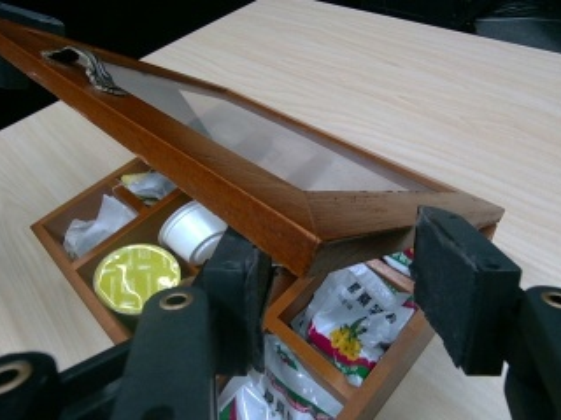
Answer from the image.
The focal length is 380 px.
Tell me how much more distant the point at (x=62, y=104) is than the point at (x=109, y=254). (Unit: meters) 0.258 m
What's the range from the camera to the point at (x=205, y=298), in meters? 0.068 m
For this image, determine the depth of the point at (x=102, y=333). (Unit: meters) 0.280 m
